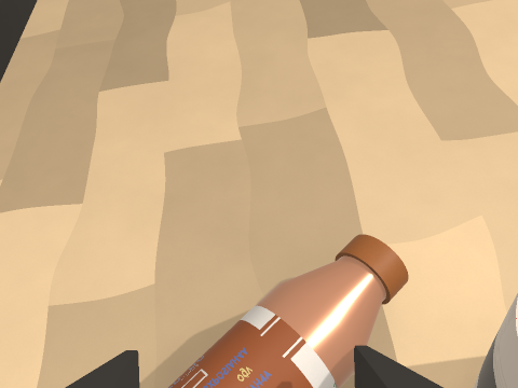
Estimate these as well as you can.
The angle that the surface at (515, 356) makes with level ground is 90°.
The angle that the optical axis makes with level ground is 49°.
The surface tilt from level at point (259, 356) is 3°.
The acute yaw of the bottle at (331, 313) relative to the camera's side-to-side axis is 45°.
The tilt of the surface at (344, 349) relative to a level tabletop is 55°.
